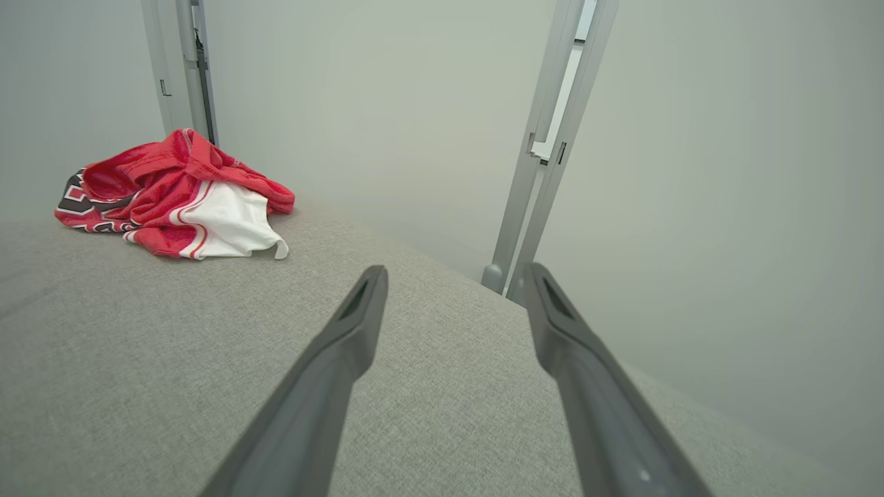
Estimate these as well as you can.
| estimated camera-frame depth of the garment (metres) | 0.365 |
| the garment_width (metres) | 0.200 |
